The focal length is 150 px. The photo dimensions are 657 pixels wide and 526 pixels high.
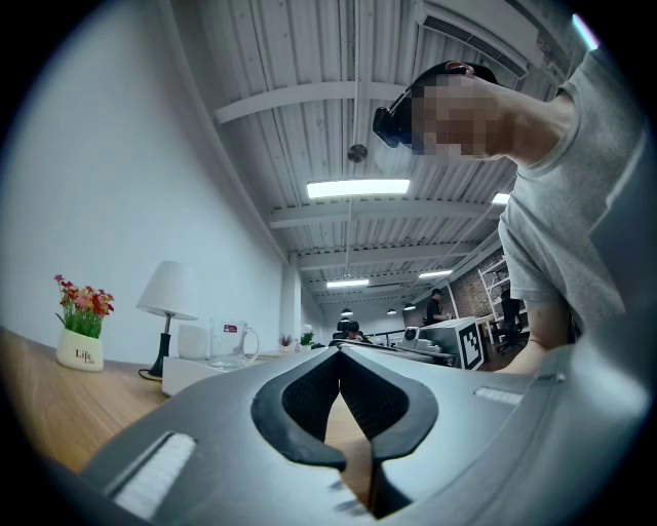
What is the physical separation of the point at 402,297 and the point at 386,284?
61.2 cm

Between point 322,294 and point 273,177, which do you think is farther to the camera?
point 322,294

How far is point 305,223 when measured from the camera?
2103 mm

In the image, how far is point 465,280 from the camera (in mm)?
3466

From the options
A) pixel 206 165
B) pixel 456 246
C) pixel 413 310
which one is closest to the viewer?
pixel 206 165

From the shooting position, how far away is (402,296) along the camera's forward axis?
13.286 ft

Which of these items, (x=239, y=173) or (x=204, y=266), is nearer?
(x=204, y=266)

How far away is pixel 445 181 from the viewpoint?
1902 mm

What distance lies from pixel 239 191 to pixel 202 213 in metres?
0.601

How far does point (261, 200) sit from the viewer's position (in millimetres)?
1858

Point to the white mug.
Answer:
(192, 340)

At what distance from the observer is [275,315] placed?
7.467 feet

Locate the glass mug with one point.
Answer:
(229, 342)

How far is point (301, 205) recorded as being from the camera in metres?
2.139

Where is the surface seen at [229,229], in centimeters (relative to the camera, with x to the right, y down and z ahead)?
(-101.9, -35.2, 140.6)

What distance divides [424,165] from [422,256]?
2057 mm

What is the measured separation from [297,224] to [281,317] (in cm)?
152.5

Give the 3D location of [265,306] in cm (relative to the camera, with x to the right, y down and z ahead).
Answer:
(-88.9, 59.5, 202.9)

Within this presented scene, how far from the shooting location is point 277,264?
2600 millimetres
